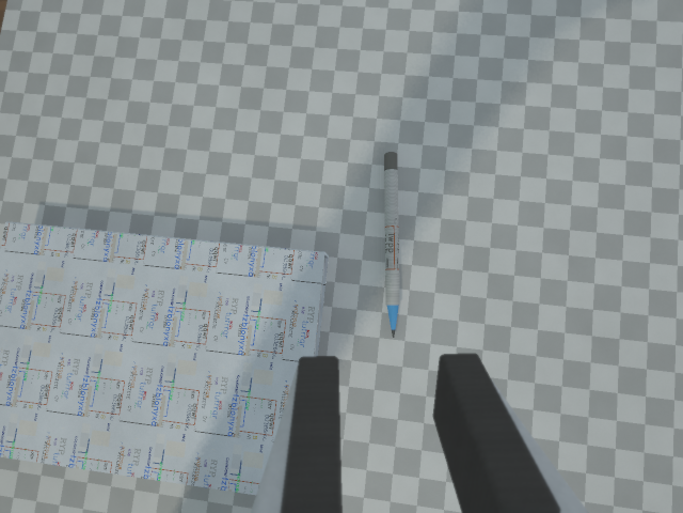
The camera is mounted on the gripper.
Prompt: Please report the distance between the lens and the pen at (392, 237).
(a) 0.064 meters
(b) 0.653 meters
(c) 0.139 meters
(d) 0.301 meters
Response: (d) 0.301 meters

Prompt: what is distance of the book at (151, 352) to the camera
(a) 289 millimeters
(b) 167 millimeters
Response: (a) 289 millimeters

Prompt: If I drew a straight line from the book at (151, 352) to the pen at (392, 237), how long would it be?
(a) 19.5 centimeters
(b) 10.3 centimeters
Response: (a) 19.5 centimeters

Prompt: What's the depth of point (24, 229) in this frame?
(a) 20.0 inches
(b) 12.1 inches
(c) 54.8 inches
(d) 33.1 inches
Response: (b) 12.1 inches

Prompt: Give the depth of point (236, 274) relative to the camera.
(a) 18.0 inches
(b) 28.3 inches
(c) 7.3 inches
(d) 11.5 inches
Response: (d) 11.5 inches

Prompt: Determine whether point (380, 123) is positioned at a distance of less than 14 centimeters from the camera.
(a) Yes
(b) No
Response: (b) No

